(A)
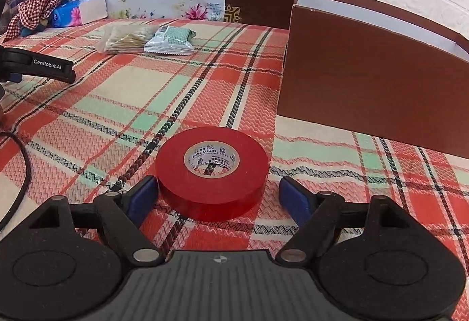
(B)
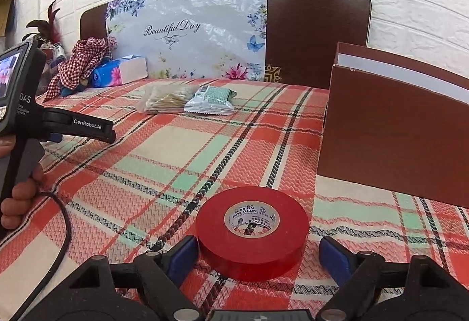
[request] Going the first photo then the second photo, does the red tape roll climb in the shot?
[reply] No
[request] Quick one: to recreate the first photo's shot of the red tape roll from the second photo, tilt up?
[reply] No
